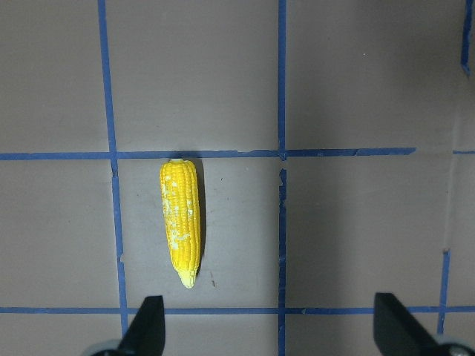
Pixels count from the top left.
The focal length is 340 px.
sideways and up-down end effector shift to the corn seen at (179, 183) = left: 91 millimeters, up: 20 millimeters
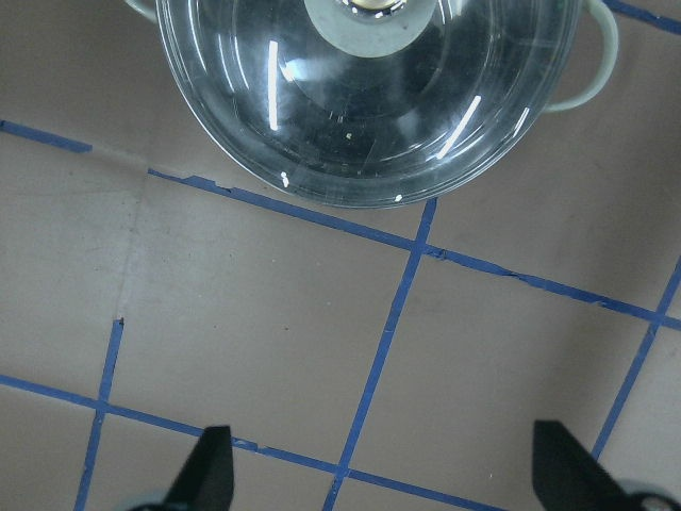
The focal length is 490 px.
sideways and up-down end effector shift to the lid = left: 2 millimeters, up: 151 millimeters
